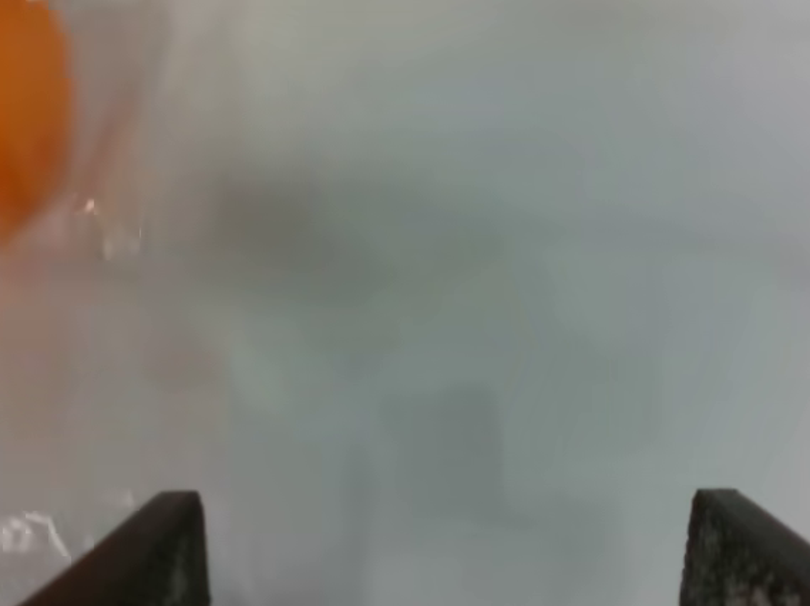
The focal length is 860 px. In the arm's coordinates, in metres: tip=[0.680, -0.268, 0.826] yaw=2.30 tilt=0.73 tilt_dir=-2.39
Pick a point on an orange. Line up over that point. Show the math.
Orange: at (12, 57)
Going straight down, the gripper lands at: (421, 577)
Error right in the picture ≈ -0.077 m
Error up in the picture ≈ 0.092 m
Picture right, in the arm's axes = (cos(yaw), sin(yaw)) = (cos(2.30), sin(2.30)) = (-0.666, 0.746)
Picture up, in the arm's axes = (-sin(yaw), cos(yaw)) = (-0.746, -0.666)
Move = error right · picture right + error up · picture up = -0.077 · (-0.666, 0.746) + 0.092 · (-0.746, -0.666) = (-0.017, -0.119) m
Target = tip + move = (0.680, -0.268) + (-0.017, -0.119) = (0.663, -0.387) m
Length of the move = √((-0.017)² + (-0.119)²) = 0.120 m
Already lined up (within 0.02 m)? 0.120 ≥ 0.02, so no
